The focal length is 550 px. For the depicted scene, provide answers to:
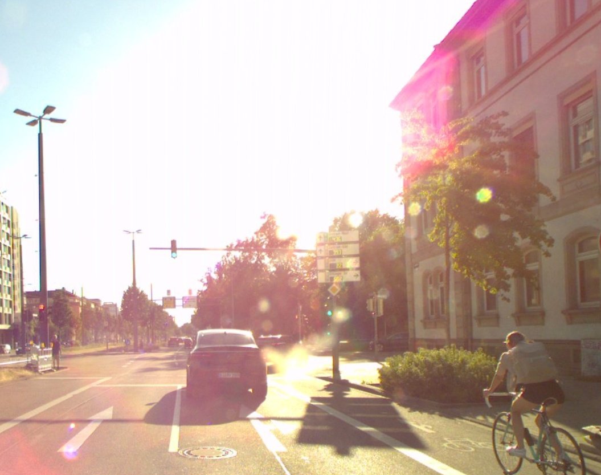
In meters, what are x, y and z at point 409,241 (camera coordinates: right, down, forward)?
(4.60, 0.34, 28.07)

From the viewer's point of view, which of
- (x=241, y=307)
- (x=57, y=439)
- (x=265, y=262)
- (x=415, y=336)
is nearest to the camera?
(x=57, y=439)

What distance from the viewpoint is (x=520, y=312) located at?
771 inches

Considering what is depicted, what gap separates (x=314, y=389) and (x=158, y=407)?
18.3ft

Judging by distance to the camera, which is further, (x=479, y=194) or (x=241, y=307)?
(x=241, y=307)

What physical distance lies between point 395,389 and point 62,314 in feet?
202

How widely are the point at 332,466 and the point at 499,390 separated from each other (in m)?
1.95

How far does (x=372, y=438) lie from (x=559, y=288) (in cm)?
1149

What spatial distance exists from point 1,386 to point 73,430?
9.72 m

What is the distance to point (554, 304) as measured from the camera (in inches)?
716

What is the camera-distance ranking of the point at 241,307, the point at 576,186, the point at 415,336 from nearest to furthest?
the point at 576,186, the point at 415,336, the point at 241,307

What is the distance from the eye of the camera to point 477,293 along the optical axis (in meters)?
22.4

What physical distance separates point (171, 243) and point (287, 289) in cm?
4845

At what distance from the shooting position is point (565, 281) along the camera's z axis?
706 inches

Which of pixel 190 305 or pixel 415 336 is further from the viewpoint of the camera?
pixel 190 305

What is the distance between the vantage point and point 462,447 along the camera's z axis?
7874mm

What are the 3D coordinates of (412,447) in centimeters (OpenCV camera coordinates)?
(145, 281, 774)

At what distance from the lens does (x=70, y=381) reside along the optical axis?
18093 mm

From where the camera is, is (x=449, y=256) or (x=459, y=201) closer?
(x=459, y=201)

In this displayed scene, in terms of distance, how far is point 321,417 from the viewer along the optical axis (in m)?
10.3

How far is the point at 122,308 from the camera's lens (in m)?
59.2

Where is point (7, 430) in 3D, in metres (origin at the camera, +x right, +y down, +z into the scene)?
(-4.84, 3.09, 8.02)

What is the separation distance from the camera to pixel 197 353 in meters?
12.7
